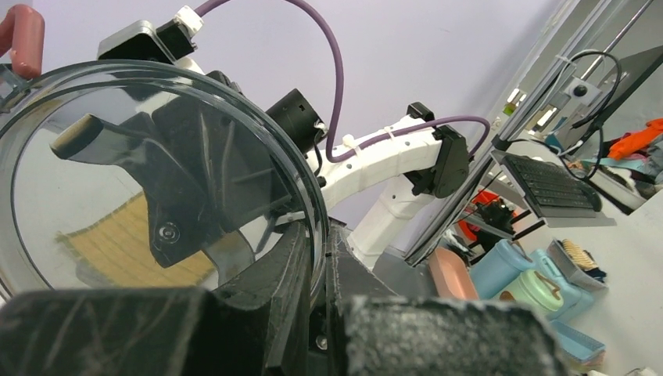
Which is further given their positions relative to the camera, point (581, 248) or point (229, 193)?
point (581, 248)

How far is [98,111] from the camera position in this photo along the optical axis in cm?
11.9

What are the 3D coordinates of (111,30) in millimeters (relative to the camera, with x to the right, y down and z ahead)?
(-465, -343, 712)

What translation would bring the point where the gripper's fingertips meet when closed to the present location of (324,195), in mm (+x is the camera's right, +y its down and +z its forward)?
(0, -13, 247)

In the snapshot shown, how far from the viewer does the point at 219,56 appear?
0.728m

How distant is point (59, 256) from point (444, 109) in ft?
2.551

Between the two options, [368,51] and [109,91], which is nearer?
[109,91]

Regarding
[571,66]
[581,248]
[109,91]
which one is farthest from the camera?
[581,248]

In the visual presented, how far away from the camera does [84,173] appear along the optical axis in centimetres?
12.6

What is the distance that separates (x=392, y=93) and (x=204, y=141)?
0.694 metres

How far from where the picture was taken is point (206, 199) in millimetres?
133

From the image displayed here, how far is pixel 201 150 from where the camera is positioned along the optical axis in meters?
0.128

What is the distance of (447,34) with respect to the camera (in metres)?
0.695

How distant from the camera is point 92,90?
0.380 ft

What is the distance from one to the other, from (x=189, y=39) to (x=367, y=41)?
0.525 m

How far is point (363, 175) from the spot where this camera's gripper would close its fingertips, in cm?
27.4

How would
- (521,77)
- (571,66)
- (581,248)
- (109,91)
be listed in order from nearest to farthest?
(109,91), (571,66), (521,77), (581,248)

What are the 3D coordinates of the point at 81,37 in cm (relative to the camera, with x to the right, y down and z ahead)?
(-53.4, -33.3, 71.9)

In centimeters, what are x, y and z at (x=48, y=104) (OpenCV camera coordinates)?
(-9.8, -3.0, 11.6)

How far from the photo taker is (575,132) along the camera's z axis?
683 millimetres

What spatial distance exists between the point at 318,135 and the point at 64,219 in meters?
0.225

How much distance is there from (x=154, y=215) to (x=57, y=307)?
10.8cm

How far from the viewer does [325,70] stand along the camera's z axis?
738 mm

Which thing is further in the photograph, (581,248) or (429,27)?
(581,248)

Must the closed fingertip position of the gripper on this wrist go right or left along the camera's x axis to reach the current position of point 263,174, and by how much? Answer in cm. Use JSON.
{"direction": "left", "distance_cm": 2.1}

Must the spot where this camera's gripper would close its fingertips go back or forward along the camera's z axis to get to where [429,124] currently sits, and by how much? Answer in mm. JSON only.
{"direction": "forward", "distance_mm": 301}

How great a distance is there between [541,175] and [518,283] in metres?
0.284
